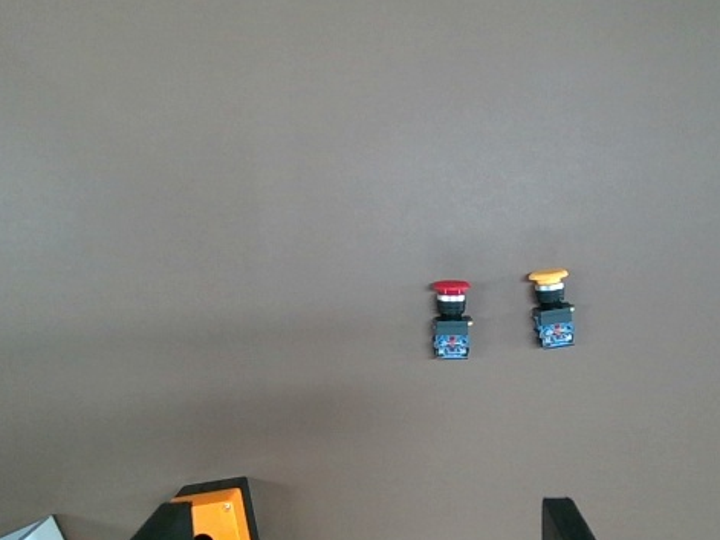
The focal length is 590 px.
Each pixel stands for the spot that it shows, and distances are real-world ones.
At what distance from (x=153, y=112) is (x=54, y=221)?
0.498 ft

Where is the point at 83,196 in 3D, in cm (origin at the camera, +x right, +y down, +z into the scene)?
(-28.1, -7.4, 62.9)

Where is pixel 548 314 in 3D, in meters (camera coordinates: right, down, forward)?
(0.190, 0.045, 0.582)

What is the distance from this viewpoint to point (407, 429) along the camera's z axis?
62.3 centimetres

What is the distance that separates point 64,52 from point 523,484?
2.137 feet

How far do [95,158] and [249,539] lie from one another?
42.0 cm

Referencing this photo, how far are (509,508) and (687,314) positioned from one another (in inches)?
11.15

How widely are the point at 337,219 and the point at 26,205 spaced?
0.317 m

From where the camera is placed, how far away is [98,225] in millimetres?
630

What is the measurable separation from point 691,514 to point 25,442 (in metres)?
0.725

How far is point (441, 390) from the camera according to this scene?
2.033ft

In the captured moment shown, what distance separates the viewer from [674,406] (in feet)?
1.991

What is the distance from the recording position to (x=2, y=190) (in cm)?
63.3

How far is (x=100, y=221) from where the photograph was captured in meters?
0.629

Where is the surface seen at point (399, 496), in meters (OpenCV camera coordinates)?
(0.043, 0.244, 0.627)

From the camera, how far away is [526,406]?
61.5 centimetres

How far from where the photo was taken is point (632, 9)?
1.940 feet

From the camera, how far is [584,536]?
121 millimetres
